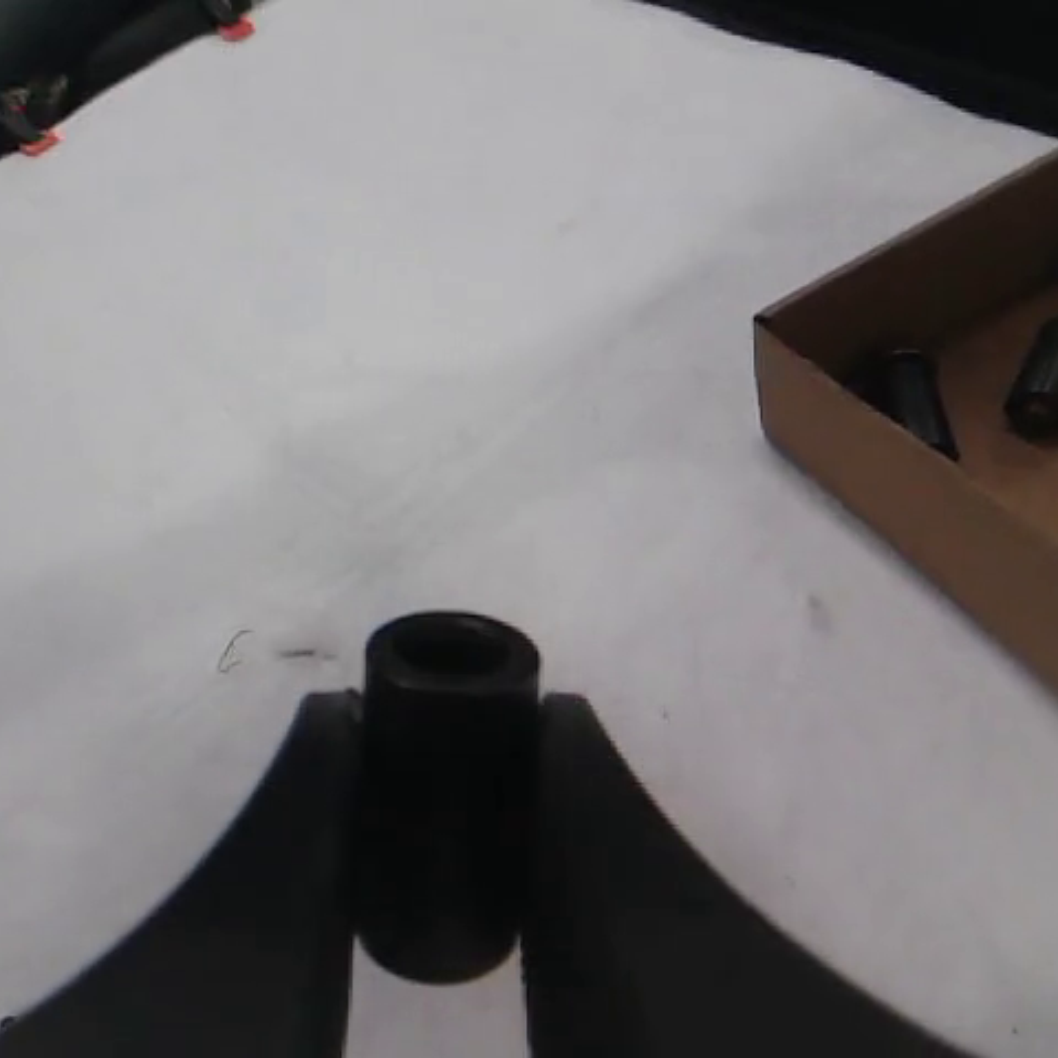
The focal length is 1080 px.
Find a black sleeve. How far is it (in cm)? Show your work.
Position in the image: (446, 796)
Edges: (433, 984), (458, 613)
Span in the image = √((458 − 433)² + (984 − 613)²) = 372 px
Physical span ≈ 3.6 cm
Depth = focal length × physical span / span in the image = 1080 × 3.6 / 372 = 10.5 cm
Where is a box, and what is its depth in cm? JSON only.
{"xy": [929, 474], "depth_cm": 27.3}
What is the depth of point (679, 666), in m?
0.301
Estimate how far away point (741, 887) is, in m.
0.259
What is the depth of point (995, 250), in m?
0.345
